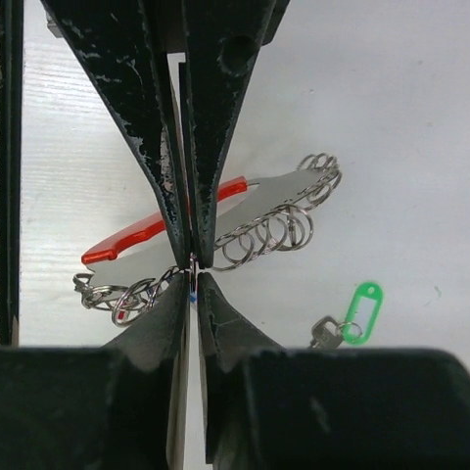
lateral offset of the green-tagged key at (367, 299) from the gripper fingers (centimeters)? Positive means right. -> 12.7
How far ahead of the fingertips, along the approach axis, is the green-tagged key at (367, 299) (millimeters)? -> 59
